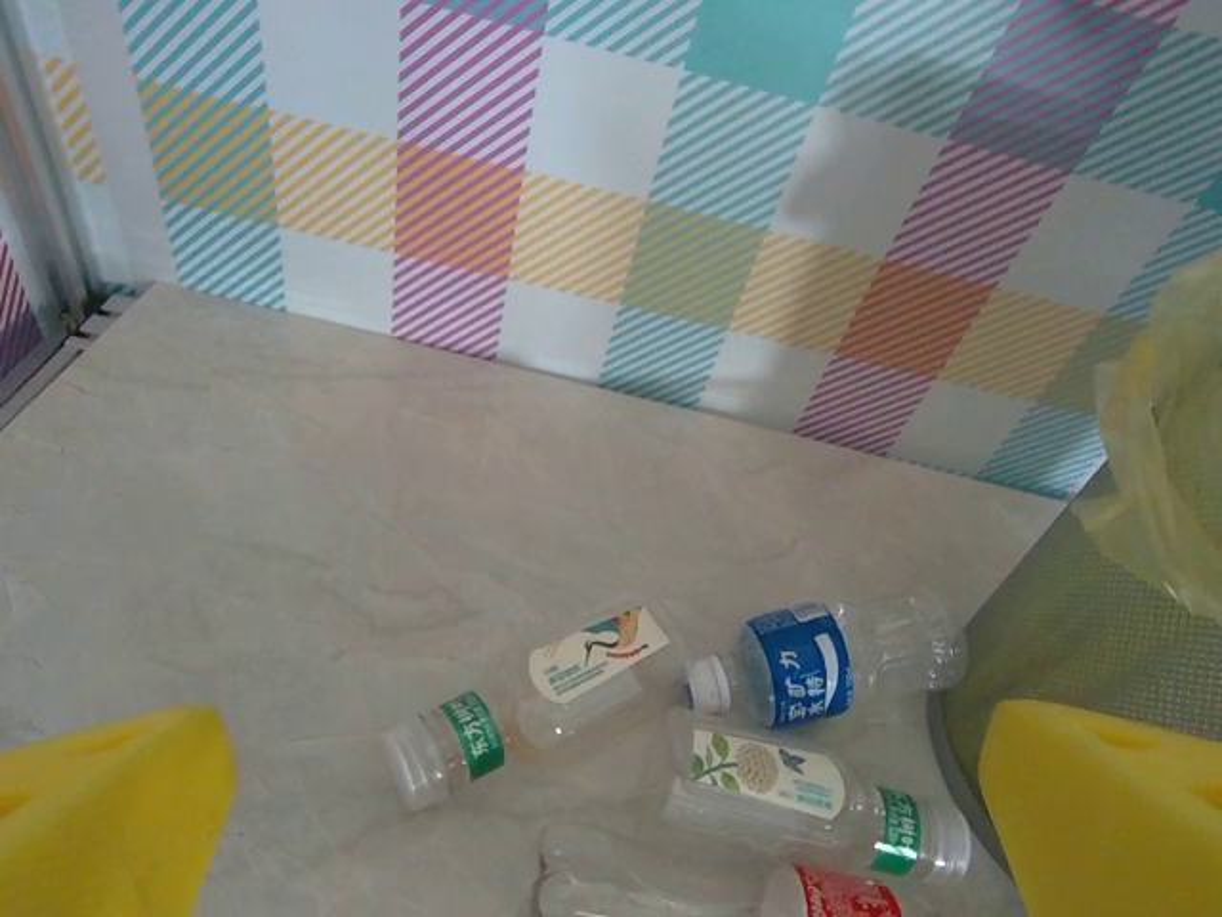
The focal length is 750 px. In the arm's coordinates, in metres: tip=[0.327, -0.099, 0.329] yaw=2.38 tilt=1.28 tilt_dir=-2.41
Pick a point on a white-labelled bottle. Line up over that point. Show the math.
White-labelled bottle: pixel (516, 707)
Going straight down, the gripper lands: below the picture
Offset right in the picture ~ 0.020 m
Offset up in the picture ~ 0.142 m
Picture right, in the arm's axes = (cos(yaw), sin(yaw)) = (cos(2.38), sin(2.38)) = (-0.724, 0.690)
Picture up, in the arm's axes = (-sin(yaw), cos(yaw)) = (-0.690, -0.724)
Move = offset right * picture right + offset up * picture up = 0.020 * (-0.724, 0.690) + 0.142 * (-0.690, -0.724) = (-0.112, -0.089) m
Goal = tip + move = (0.327, -0.099) + (-0.112, -0.089) = (0.215, -0.188) m
Distance to move = sqrt((-0.112)**2 + (-0.089)**2) = 0.143 m
Lined up before the move (within 0.02 m)? 0.143 >= 0.02, so no
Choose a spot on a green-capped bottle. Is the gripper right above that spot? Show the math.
Green-capped bottle: pixel (802, 784)
Going straight down, the gripper lands: below the picture
Offset right in the picture ~ 0.160 m
Offset up in the picture ~ 0.112 m
Picture right, in the arm's axes = (cos(yaw), sin(yaw)) = (cos(2.38), sin(2.38)) = (-0.724, 0.690)
Picture up, in the arm's axes = (-sin(yaw), cos(yaw)) = (-0.690, -0.724)
Move = offset right * picture right + offset up * picture up = 0.160 * (-0.724, 0.690) + 0.112 * (-0.690, -0.724) = (-0.193, 0.029) m
Goal = tip + move = (0.327, -0.099) + (-0.193, 0.029) = (0.134, -0.070) m
Distance to move = sqrt((-0.193)**2 + 0.029**2) = 0.195 m
Lined up (within 0.02 m)? 0.195 >= 0.02, so no
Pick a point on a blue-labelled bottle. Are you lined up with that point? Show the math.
Blue-labelled bottle: pixel (821, 658)
Going straight down, the gripper lands: below the picture
Offset right in the picture ~ 0.184 m
Offset up in the picture ~ 0.182 m
Picture right, in the arm's axes = (cos(yaw), sin(yaw)) = (cos(2.38), sin(2.38)) = (-0.724, 0.690)
Picture up, in the arm's axes = (-sin(yaw), cos(yaw)) = (-0.690, -0.724)
Move = offset right * picture right + offset up * picture up = 0.184 * (-0.724, 0.690) + 0.182 * (-0.690, -0.724) = (-0.259, -0.005) m
Goal = tip + move = (0.327, -0.099) + (-0.259, -0.005) = (0.068, -0.104) m
Distance to move = sqrt((-0.259)**2 + (-0.005)**2) = 0.259 m
Lined up (within 0.02 m)? 0.259 >= 0.02, so no
